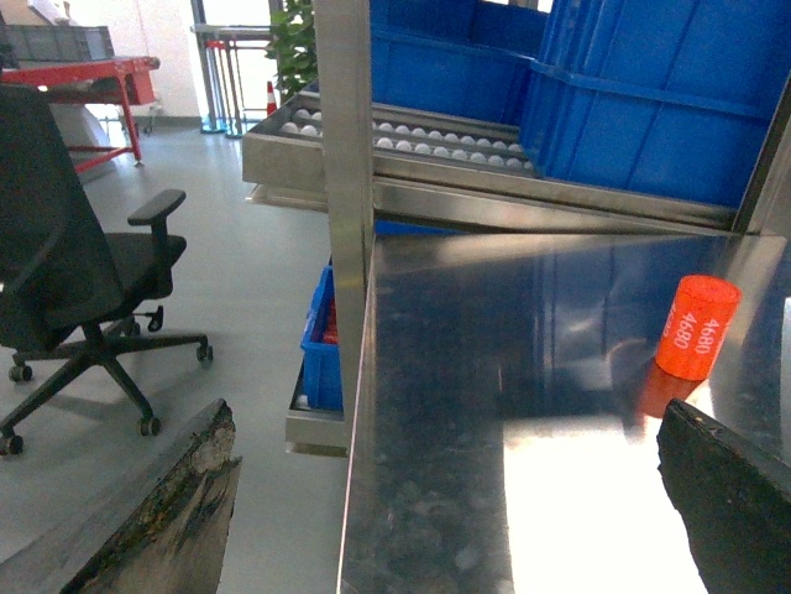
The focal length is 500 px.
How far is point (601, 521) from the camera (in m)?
0.320
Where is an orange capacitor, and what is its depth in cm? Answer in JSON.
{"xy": [707, 300], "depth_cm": 40.9}
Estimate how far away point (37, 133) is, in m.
1.086
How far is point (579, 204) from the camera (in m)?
0.780
